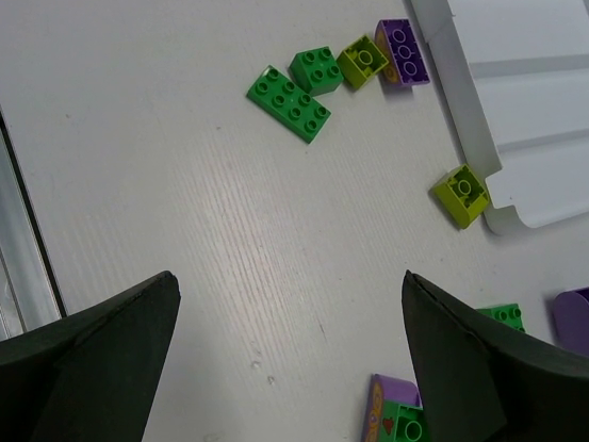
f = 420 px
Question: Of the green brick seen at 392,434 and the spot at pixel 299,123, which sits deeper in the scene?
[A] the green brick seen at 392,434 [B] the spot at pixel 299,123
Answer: B

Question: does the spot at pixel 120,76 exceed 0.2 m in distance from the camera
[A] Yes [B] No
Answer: A

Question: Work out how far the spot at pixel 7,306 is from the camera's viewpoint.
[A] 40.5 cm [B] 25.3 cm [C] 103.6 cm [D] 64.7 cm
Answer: B

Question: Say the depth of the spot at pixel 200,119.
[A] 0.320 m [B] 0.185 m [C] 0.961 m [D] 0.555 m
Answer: A

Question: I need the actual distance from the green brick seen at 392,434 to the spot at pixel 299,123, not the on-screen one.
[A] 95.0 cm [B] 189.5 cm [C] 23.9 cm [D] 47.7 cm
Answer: C

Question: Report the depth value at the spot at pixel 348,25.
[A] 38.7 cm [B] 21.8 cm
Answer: A

